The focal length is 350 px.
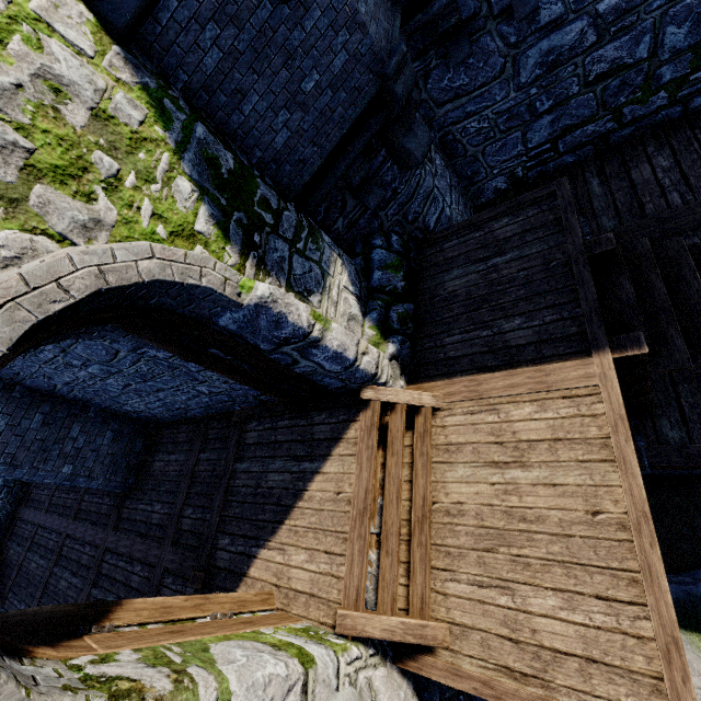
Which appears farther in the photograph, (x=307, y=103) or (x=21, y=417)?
(x=21, y=417)

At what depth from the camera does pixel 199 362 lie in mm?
4207

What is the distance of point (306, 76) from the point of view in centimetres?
403

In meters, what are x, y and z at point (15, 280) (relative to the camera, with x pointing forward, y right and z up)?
(2.04, -1.95, 0.41)

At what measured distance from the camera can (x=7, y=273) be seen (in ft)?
6.72

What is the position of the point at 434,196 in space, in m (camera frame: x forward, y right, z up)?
(6.50, 1.55, 2.85)

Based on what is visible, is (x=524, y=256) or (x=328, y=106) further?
(x=524, y=256)

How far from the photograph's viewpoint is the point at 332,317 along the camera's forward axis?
4582mm

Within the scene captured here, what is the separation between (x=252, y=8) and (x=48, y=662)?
224 inches

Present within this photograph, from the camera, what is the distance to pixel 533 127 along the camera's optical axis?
6902 mm

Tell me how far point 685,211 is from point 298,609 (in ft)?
27.0

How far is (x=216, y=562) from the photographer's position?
528 centimetres

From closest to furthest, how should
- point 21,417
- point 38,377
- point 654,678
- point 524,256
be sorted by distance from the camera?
point 654,678 < point 524,256 < point 38,377 < point 21,417

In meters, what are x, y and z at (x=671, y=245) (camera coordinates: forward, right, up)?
(4.37, 4.01, 1.30)

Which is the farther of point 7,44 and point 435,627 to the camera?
point 435,627

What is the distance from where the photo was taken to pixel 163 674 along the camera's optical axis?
93.0 inches

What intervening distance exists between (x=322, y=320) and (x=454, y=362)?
2013mm

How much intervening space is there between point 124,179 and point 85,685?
344cm

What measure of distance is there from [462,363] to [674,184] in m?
5.21

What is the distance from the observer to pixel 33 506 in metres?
13.3

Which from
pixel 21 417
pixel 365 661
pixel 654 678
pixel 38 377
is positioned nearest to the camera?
pixel 654 678

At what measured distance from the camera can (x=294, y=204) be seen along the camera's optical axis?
466cm

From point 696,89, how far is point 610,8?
2.29m
